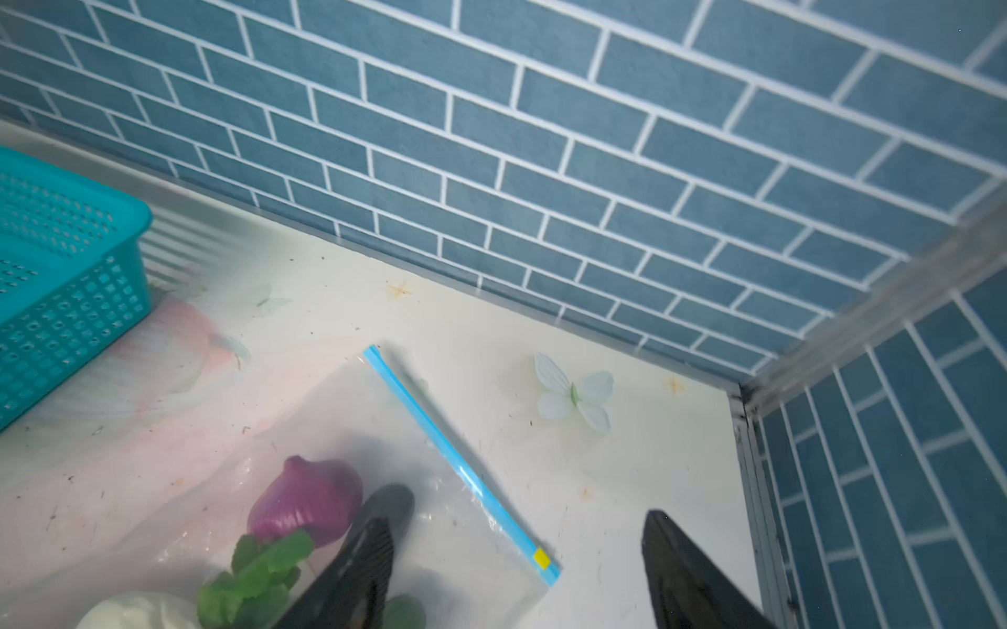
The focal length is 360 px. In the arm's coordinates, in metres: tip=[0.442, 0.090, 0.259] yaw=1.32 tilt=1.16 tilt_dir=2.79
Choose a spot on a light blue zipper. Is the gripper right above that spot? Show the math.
Light blue zipper: at (436, 430)
Spot straight below the gripper: (442, 604)
Gap right in the image ~ -0.020 m
Gap up in the image ~ 0.132 m
Image right, in the arm's axes = (cos(yaw), sin(yaw)) = (cos(1.32), sin(1.32)) = (0.248, 0.969)
Image up, in the arm's axes = (-sin(yaw), cos(yaw)) = (-0.969, 0.248)
Move = gap right * image right + gap up * image up = -0.020 * (0.248, 0.969) + 0.132 * (-0.969, 0.248) = (-0.133, 0.013) m
Target = tip + move = (0.442, 0.090) + (-0.133, 0.013) = (0.309, 0.103) m
Length of the move = sqrt((-0.133)**2 + 0.013**2) = 0.134 m
Lined up (within 0.02 m)? 0.134 >= 0.02, so no
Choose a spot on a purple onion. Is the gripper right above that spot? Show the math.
Purple onion: at (308, 503)
Spot straight below the gripper: (442, 604)
Gap right in the image ~ -0.111 m
Gap up in the image ~ 0.057 m
Image right, in the arm's axes = (cos(yaw), sin(yaw)) = (cos(1.32), sin(1.32)) = (0.248, 0.969)
Image up, in the arm's axes = (-sin(yaw), cos(yaw)) = (-0.969, 0.248)
Move = gap right * image right + gap up * image up = -0.111 * (0.248, 0.969) + 0.057 * (-0.969, 0.248) = (-0.083, -0.093) m
Target = tip + move = (0.442, 0.090) + (-0.083, -0.093) = (0.359, -0.003) m
Length of the move = sqrt((-0.083)**2 + (-0.093)**2) = 0.125 m
Lined up (within 0.02 m)? 0.125 >= 0.02, so no
